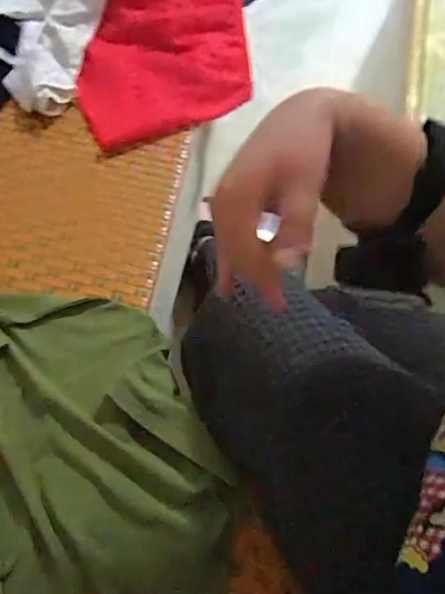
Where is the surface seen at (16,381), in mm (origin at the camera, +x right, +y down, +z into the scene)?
(-260, 108, 508)

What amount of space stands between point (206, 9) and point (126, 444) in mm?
753

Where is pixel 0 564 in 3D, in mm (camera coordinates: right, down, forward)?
(-239, 290, 392)

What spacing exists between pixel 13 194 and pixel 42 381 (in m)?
0.30

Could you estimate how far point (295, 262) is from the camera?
294 mm

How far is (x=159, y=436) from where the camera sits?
0.52 meters

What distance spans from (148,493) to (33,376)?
0.670 ft

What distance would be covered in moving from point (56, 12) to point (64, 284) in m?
0.49

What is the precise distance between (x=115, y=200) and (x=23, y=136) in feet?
0.60

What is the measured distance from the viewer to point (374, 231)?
1.269 feet

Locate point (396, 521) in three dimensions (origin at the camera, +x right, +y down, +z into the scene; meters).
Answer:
(0.192, 0.260, 0.493)

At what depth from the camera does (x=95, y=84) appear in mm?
781

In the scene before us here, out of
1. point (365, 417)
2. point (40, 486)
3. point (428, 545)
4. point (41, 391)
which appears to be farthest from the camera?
point (365, 417)

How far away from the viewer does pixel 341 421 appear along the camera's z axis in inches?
21.92

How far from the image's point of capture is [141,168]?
0.74 metres

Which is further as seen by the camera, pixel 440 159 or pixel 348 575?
pixel 348 575

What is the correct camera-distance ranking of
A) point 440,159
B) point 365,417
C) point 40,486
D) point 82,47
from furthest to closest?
point 82,47
point 365,417
point 40,486
point 440,159

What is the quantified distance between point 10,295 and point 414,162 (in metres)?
0.47

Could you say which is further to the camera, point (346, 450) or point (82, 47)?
point (82, 47)

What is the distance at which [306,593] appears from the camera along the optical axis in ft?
1.47

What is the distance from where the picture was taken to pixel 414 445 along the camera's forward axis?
1.746ft

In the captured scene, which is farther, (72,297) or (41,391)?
(72,297)

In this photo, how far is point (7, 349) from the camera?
0.52 m
